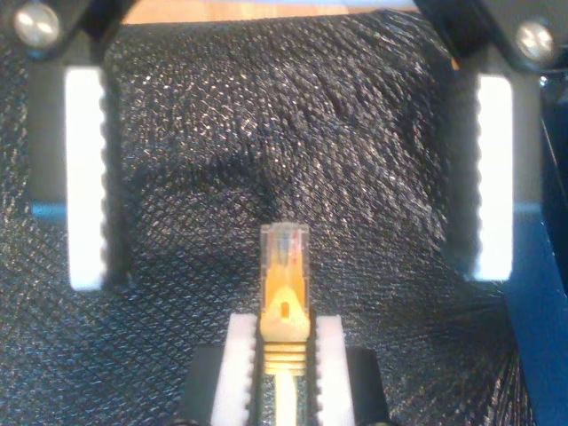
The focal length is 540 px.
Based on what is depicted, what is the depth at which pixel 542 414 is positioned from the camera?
1.724 ft

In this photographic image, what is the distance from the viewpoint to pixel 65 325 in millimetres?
460

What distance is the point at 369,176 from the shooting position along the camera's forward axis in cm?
52.6

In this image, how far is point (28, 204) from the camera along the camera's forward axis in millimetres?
479

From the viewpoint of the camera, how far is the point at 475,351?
0.501 metres

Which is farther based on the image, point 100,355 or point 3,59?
point 3,59

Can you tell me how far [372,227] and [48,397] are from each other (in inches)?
12.41

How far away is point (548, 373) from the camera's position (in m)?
0.539

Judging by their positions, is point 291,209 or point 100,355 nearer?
point 100,355

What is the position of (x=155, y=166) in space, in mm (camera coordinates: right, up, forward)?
(-125, 41, 501)

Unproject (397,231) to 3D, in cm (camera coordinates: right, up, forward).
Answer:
(10.2, -2.0, 51.8)

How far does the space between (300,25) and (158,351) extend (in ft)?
1.135

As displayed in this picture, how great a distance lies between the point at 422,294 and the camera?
50.8 cm

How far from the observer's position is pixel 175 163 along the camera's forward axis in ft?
1.652

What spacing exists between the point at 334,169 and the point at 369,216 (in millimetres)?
57

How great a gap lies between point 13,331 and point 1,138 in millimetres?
172

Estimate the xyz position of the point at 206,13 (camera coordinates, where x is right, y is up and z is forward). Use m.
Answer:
(-0.102, 0.238, 0.658)

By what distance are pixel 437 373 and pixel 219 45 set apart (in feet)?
1.221

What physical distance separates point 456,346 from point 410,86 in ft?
0.851

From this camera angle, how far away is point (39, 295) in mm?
464

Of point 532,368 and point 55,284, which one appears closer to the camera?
point 55,284
